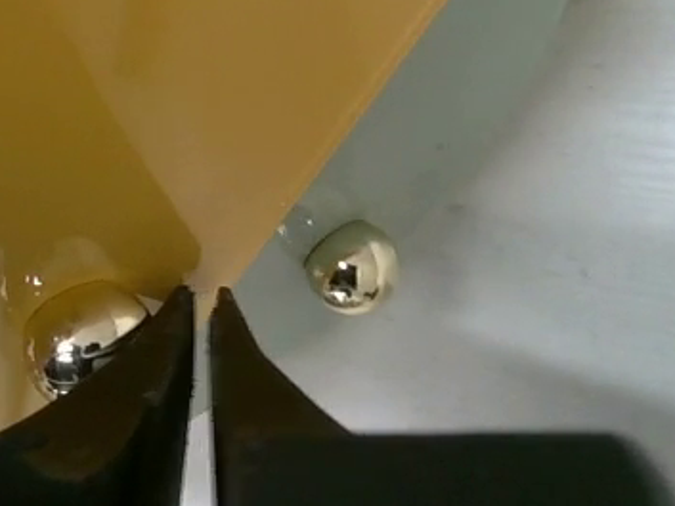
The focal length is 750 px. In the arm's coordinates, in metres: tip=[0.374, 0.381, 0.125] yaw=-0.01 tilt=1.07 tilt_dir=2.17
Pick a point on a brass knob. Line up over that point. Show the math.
Brass knob: at (77, 331)
Where the gripper would land: (202, 302)
Gap right in the picture ≈ 0.004 m
Gap up in the picture ≈ -0.001 m
Picture right, in the arm's axes = (cos(yaw), sin(yaw)) = (cos(-0.01), sin(-0.01)) = (1.000, -0.010)
Picture up, in the arm's axes = (-sin(yaw), cos(yaw)) = (0.010, 1.000)
Move = gap right × picture right + gap up × picture up = 0.004 × (1.000, -0.010) + (-0.001) × (0.010, 1.000) = (0.004, -0.001) m
Goal = tip + move = (0.374, 0.381) + (0.004, -0.001) = (0.378, 0.380) m
Distance to move = √(0.004² + (-0.001)²) = 0.004 m
Lined up before the move (within 0.02 m)? 0.004 < 0.02, so yes
